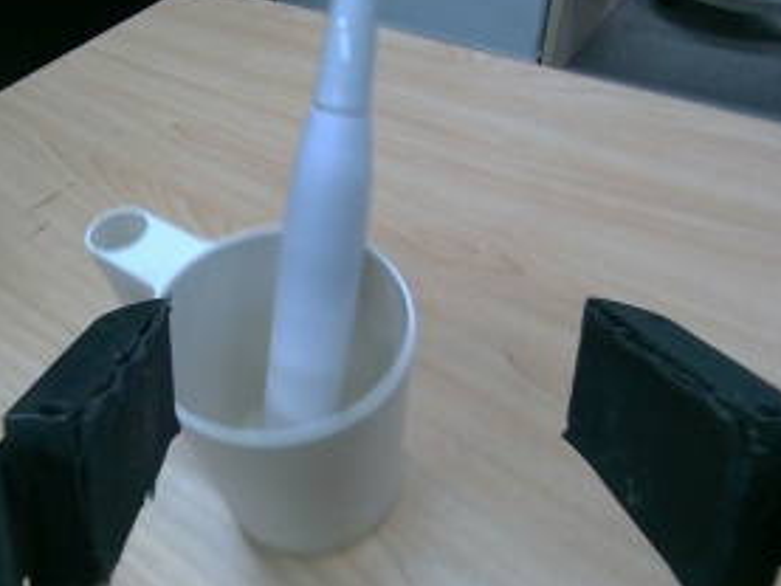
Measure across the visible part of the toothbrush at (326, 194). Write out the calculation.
True size ≈ 2.0 cm
Edge pixels: (292, 190), (367, 200)
Apparent size = √((367 - 292)² + (200 - 190)²) = 76 px
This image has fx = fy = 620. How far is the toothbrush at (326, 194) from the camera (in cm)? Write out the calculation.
Depth = focal length · true size / apparent size = 620 · 2.0 / 76 = 16.3 cm
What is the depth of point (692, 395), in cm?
7.1
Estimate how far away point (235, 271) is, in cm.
19.8
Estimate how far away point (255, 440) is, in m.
0.15
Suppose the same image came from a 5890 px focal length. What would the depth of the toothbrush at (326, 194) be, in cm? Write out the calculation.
Depth = focal length · true size / apparent size = 5890 · 2.0 / 76 = 155.0 cm
